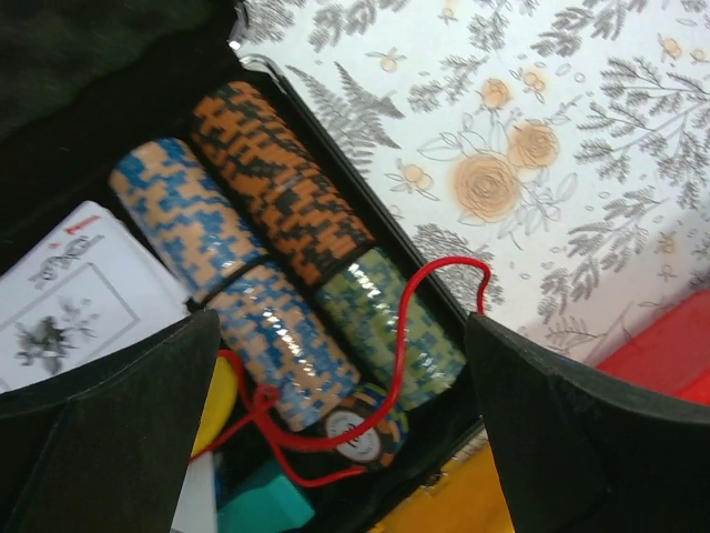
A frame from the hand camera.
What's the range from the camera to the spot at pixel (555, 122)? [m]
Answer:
0.261 m or so.
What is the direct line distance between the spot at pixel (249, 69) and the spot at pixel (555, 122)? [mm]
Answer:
roughly 181 mm
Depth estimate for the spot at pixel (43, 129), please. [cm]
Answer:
That's 18.4 cm.
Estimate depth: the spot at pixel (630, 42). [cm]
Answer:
Around 27.3 cm.
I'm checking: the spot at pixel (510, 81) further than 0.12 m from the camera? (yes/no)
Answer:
yes
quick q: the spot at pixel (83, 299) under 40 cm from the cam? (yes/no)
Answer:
yes
